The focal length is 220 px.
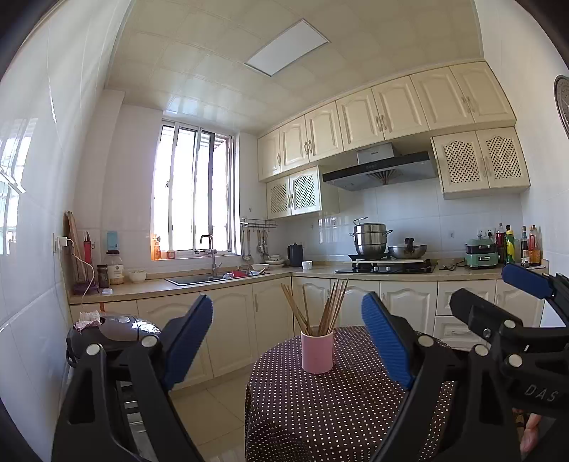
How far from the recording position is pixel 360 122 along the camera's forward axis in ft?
5.123

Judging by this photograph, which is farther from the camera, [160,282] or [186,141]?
[186,141]

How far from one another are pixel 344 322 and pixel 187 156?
211.6cm

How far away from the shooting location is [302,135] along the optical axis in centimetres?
200.4

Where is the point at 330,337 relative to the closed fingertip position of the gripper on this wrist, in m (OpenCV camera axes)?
(0.109, 0.207, 0.358)

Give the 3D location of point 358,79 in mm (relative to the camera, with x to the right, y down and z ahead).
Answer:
(609, -1349, 1414)

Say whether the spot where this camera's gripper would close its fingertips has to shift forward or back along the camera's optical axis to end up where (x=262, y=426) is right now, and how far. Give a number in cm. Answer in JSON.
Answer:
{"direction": "forward", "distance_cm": 18.1}

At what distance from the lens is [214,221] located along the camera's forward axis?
219.4 centimetres

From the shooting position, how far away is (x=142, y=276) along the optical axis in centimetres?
137.0

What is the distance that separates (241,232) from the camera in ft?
7.459

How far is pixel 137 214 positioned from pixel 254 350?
1.450 meters

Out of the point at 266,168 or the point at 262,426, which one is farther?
the point at 266,168

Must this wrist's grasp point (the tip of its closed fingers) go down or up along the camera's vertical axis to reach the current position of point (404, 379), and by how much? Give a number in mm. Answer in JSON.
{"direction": "down", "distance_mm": 20}

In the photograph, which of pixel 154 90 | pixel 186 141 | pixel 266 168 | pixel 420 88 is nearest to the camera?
pixel 420 88

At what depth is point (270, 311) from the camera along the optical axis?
5.625 feet

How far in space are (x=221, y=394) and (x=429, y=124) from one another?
238.2 cm

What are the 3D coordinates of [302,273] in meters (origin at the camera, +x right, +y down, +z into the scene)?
(0.135, 0.294, 1.837)

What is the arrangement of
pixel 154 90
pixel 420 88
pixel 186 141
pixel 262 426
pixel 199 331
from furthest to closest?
1. pixel 186 141
2. pixel 154 90
3. pixel 420 88
4. pixel 262 426
5. pixel 199 331

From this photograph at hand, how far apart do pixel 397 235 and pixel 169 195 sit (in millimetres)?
2111

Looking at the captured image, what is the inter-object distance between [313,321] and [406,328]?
70.92 inches

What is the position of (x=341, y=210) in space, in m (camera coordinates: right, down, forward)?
(0.582, -0.297, 2.223)

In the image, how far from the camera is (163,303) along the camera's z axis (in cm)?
111.9

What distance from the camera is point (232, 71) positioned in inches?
51.10

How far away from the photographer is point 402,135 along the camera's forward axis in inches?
52.25

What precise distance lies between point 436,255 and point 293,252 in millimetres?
1409

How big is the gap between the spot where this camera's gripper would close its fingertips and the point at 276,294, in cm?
170.3

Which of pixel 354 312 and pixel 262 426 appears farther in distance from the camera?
pixel 354 312
